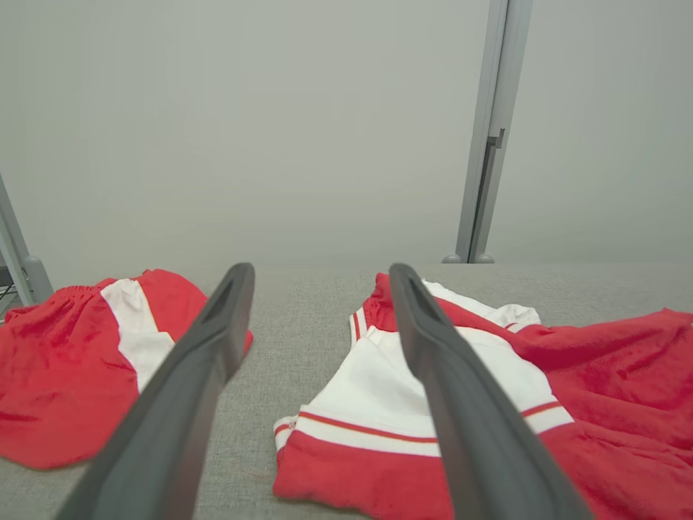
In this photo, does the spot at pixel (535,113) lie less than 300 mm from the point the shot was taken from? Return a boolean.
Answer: False
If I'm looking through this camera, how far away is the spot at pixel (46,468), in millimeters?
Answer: About 203 mm
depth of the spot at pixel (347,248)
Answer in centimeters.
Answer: About 75.3 cm
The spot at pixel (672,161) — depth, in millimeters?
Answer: About 677 mm
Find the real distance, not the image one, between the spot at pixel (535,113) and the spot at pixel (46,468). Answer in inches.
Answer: About 31.1 in
